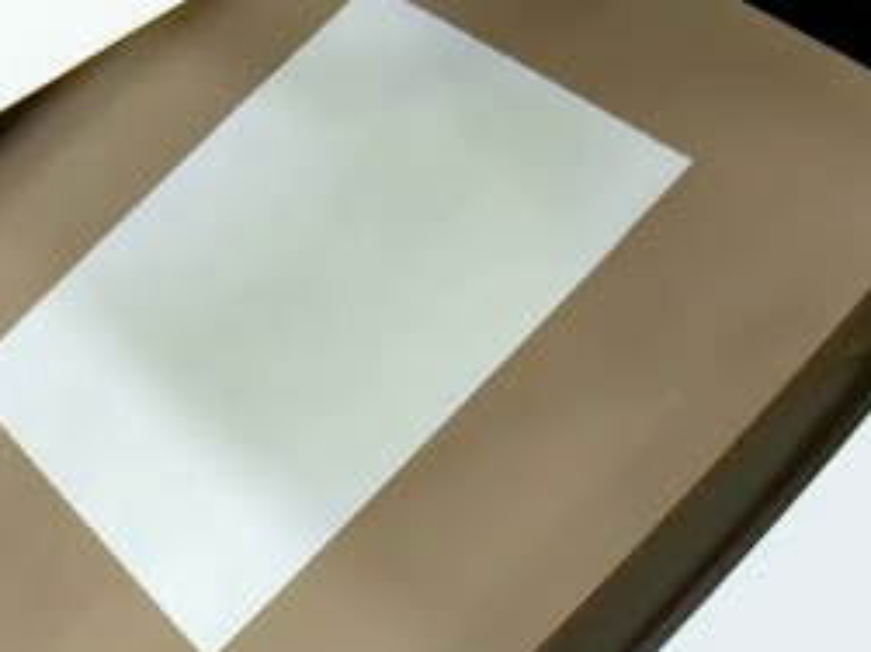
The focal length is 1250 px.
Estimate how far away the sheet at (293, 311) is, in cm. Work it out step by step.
Actual span: about 29.1 cm
Edge pixels: (87, 518), (531, 74)
Span in the image = sqrt((531 - 87)^2 + (518 - 74)^2) = 628 px
Distance = focal length * actual span / span in the image = 1250 * 29.1 / 628 = 57.9 cm
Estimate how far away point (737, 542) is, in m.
0.431
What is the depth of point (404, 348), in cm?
52.8
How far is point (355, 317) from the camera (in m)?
0.545
